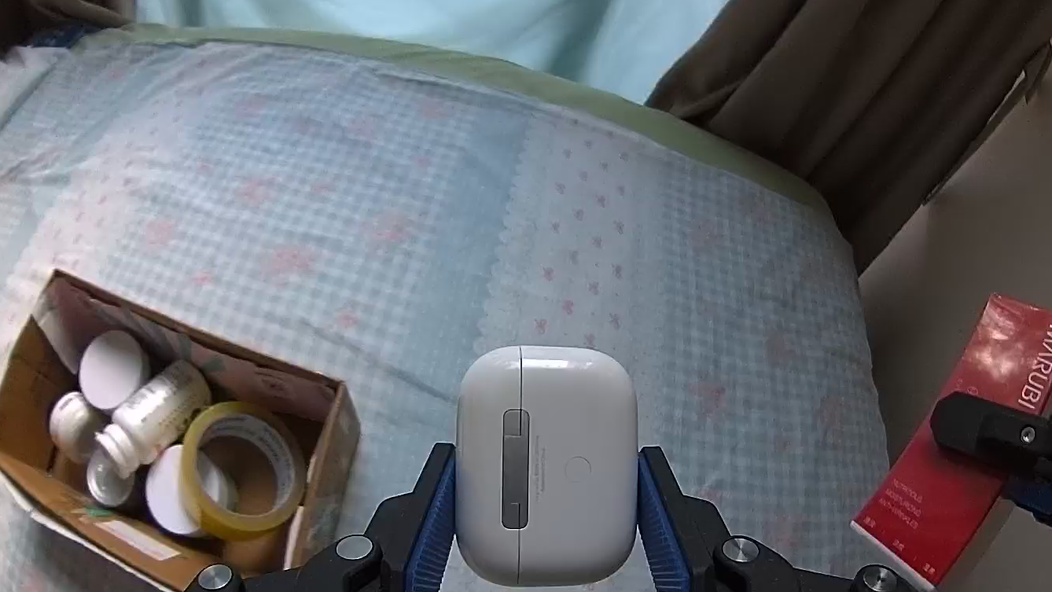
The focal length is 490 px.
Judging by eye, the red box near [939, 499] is 106 mm from the camera.
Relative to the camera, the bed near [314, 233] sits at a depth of 438 mm.
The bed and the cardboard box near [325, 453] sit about 261 mm from each other.
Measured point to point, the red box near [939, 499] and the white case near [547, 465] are 123 mm apart.
